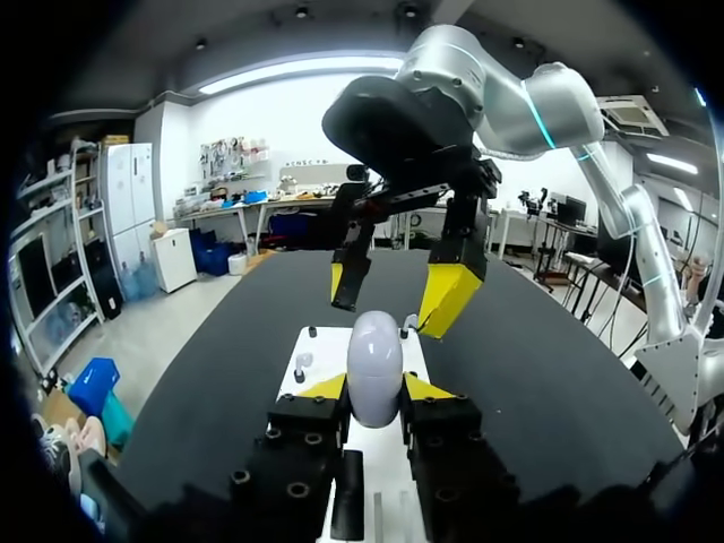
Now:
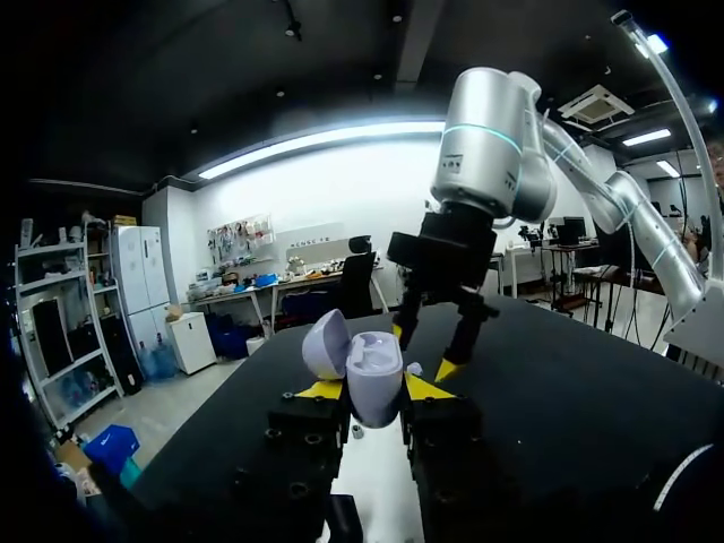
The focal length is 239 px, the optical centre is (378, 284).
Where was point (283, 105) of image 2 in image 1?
[301, 27]
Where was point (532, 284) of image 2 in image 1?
[519, 248]
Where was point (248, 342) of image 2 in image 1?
[230, 259]
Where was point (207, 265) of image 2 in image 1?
[197, 179]
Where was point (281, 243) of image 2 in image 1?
[275, 161]
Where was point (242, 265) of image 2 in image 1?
[233, 180]
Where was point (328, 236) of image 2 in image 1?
[325, 159]
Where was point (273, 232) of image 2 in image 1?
[269, 149]
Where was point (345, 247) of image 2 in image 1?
[342, 173]
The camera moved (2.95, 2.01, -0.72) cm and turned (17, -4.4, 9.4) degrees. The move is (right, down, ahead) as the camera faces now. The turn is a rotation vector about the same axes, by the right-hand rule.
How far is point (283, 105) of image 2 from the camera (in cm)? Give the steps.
Same point in image 1: (301, 27)
Lens distortion: too large to triangulate
Depth by eye ≈ 227.8 cm
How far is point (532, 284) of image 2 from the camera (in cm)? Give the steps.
Same point in image 1: (519, 248)
Lens distortion: too large to triangulate
Depth by eye ≈ 330.8 cm
